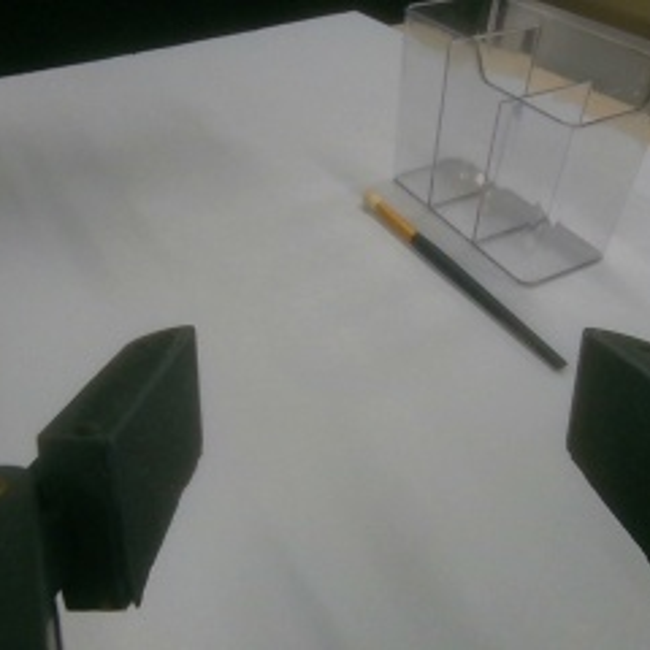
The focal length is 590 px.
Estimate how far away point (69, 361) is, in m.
0.255
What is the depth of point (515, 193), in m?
0.275
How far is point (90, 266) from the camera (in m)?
0.305
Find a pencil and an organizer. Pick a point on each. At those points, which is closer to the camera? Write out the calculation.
Pencil: at (394, 220), depth ≈ 32.9 cm
Organizer: at (586, 85), depth ≈ 28.5 cm
Compare the depths: 28.5 < 32.9
Answer: organizer
